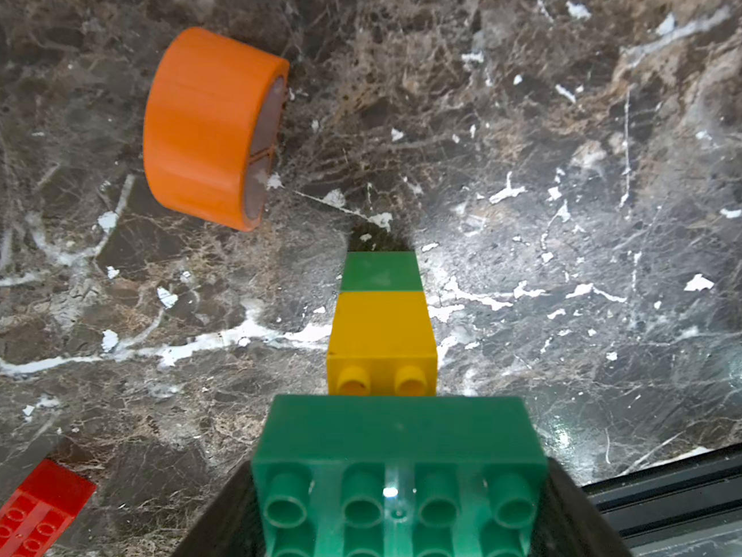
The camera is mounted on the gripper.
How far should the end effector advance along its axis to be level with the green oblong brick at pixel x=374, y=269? I'd say 7.7 centimetres.
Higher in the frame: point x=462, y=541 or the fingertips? The fingertips are higher in the frame.
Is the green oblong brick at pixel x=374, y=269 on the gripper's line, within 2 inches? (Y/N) Y
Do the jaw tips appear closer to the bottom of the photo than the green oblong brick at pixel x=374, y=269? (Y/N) Y.
